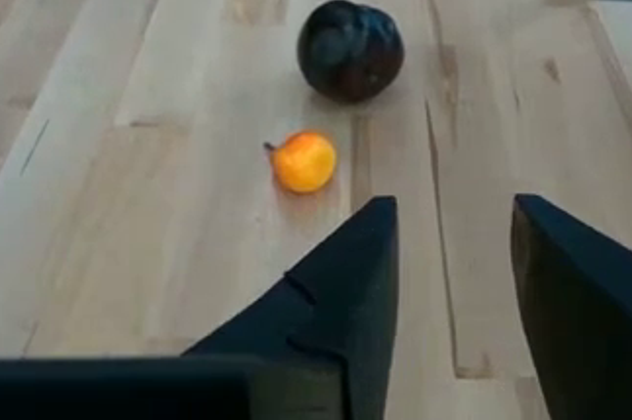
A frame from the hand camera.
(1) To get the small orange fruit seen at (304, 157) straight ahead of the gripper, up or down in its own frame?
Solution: Down.
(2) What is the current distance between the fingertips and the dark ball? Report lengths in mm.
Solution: 242mm.
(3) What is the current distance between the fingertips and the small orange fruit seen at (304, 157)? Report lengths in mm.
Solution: 214mm.
